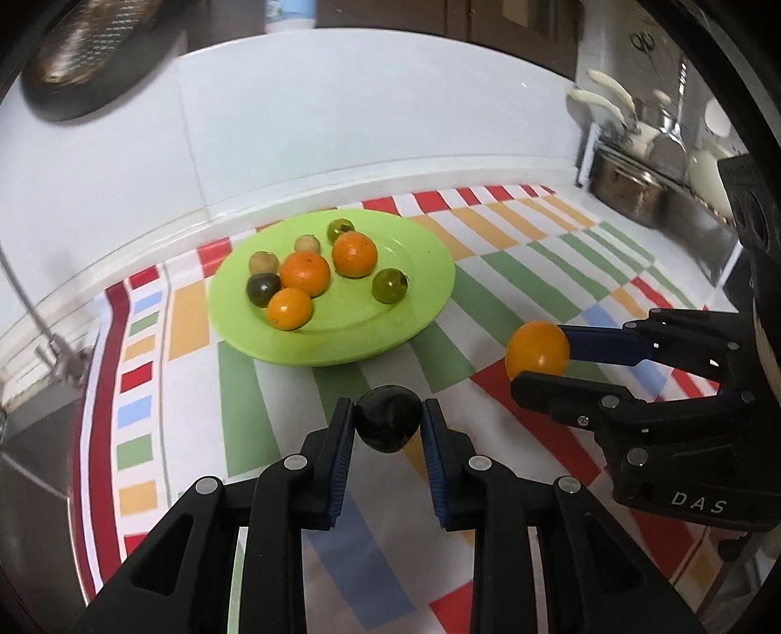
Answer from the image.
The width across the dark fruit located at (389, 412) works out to 1 in.
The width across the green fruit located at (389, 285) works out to 1 in.
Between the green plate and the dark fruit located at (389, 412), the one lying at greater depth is the green plate.
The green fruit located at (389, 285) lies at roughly 9 in from the camera.
